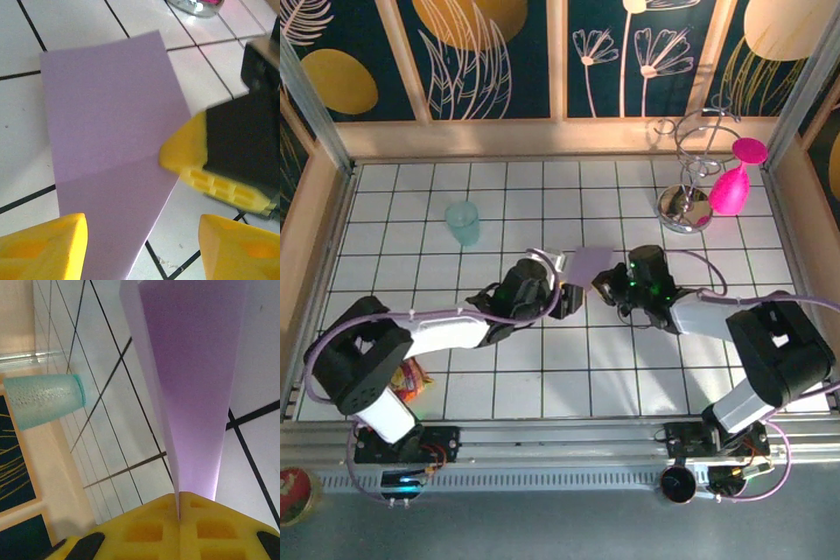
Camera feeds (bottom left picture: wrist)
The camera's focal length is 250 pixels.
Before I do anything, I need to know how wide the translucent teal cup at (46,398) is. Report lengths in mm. 67 millimeters.
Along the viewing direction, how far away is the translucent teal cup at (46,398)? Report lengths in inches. 13 inches.
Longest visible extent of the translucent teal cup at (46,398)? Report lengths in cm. 10 centimeters.
